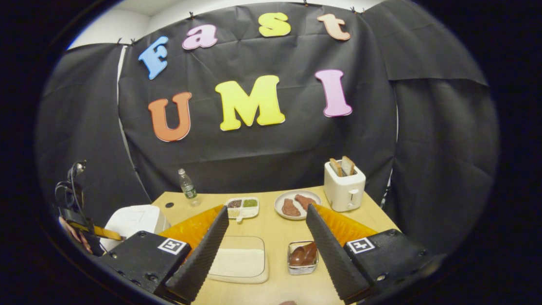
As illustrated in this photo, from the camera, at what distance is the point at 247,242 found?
421mm

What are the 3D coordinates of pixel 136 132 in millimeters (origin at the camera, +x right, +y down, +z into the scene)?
(-894, -145, 738)

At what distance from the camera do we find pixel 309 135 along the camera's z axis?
0.81m

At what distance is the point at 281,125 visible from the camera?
2.629 feet

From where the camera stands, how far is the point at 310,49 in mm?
684

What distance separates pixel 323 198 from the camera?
66.4 cm

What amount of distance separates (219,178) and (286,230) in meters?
0.52

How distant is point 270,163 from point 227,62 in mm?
694

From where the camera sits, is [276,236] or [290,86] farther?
[290,86]

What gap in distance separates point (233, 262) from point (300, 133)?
72.3 centimetres

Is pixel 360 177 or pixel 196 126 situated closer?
pixel 360 177

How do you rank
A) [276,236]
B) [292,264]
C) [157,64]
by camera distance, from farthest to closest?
[157,64] → [276,236] → [292,264]

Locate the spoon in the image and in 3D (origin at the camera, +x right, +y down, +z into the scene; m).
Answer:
[239, 217], at (-0.126, 0.305, 0.580)

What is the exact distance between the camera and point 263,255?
0.37 m

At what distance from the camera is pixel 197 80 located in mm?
723

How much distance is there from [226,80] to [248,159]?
1.688ft

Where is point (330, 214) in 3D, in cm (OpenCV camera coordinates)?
(5.2, 6.1, 11.8)

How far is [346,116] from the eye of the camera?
779 mm

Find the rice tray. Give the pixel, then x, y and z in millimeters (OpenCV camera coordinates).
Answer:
(240,261), at (-84, 364, 339)

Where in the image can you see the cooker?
(133, 221)
